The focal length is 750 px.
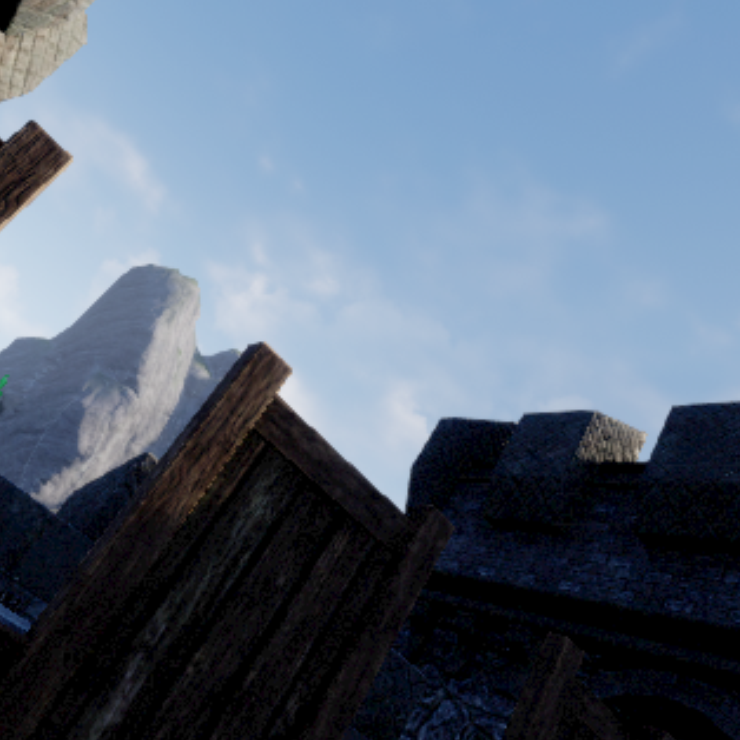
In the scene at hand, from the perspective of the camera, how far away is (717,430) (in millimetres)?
8878

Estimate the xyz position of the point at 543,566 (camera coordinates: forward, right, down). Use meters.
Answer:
(9.95, 2.31, 2.64)

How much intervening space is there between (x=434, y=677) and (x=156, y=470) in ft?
29.9

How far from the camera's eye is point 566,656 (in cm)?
353

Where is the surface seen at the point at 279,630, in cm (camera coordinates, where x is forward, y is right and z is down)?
(272, -33, 95)

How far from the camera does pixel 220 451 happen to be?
2601mm

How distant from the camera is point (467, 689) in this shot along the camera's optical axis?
32.8 ft

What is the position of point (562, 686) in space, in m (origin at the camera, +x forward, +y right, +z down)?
(3.49, 0.90, 1.49)

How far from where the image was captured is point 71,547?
598 centimetres

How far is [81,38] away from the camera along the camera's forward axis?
1001 centimetres

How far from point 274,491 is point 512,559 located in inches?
327

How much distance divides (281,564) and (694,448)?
7447 mm

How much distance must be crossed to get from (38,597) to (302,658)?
3.89 m

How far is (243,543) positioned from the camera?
2.67 meters

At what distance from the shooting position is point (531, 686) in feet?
11.5

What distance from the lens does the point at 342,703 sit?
2.79 m
